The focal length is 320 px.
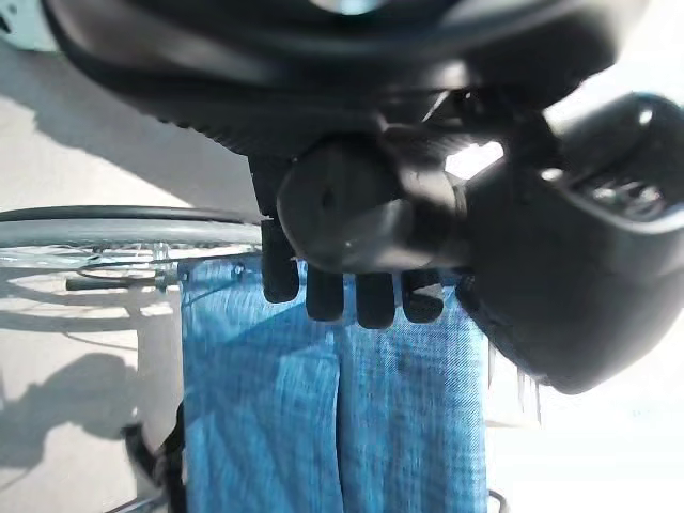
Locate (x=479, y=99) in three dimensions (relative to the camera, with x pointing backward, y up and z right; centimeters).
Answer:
(-6.1, 3.2, 2.3)

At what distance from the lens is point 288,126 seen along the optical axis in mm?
62

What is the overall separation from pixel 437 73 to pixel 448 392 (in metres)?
0.183

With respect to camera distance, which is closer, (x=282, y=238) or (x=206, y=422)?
(x=282, y=238)

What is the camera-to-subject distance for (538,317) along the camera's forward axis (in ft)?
0.230

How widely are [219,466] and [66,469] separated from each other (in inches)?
18.90

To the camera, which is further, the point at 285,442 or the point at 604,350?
the point at 285,442

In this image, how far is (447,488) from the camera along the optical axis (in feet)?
0.626

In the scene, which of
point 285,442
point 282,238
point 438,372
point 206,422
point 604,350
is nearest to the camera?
point 604,350

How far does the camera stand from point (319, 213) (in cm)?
6.9

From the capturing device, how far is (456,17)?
0.045 meters

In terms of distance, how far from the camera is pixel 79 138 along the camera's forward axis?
664mm

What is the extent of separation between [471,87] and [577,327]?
0.050 m

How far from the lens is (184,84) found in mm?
52

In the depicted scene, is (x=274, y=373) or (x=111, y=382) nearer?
(x=274, y=373)

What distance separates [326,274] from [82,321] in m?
0.731

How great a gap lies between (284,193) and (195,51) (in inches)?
1.24

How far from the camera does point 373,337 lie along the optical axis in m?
0.233

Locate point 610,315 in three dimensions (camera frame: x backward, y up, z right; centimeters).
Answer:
(-6.0, -0.9, 4.7)

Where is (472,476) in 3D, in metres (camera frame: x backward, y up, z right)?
(-0.183, -0.117, 0.065)

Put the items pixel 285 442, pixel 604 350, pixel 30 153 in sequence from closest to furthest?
pixel 604 350
pixel 285 442
pixel 30 153

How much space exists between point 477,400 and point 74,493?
0.792 meters

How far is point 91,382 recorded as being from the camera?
2.080ft
